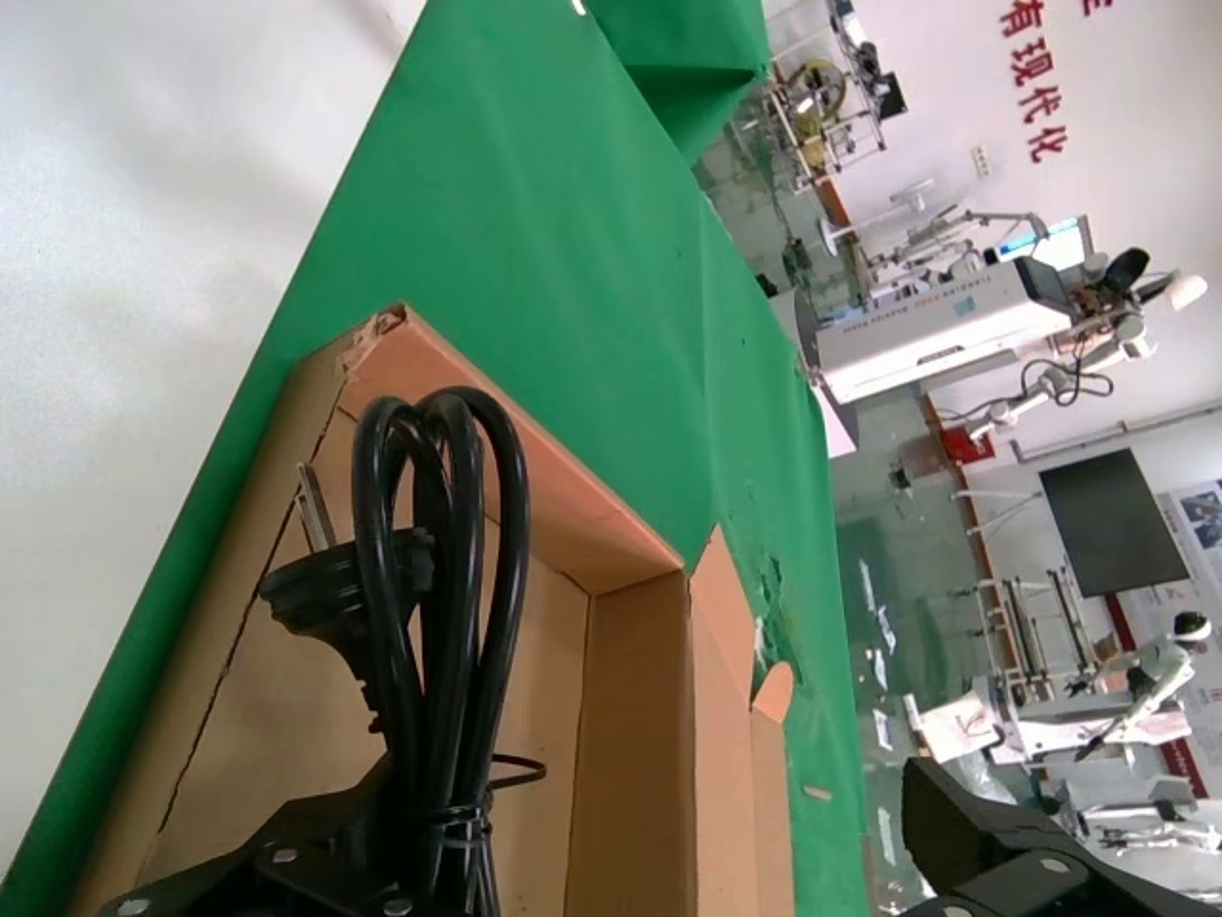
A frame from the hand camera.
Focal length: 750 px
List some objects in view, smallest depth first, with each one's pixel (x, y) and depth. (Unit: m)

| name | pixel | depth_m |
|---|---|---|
| cardboard box | [663, 791] | 0.285 |
| white machine cabinet | [1014, 304] | 2.779 |
| computer monitor | [1070, 241] | 4.516 |
| black monitor screen | [1114, 532] | 5.733 |

